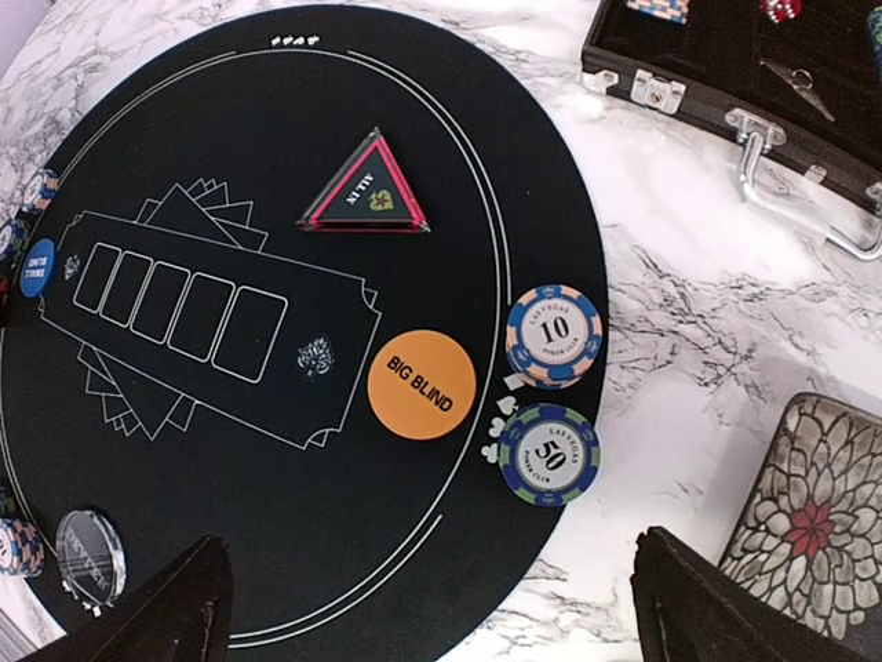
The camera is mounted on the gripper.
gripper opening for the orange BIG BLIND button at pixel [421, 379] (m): 0.049
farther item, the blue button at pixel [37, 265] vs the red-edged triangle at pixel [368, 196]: blue button
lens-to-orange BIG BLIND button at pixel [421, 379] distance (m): 0.210
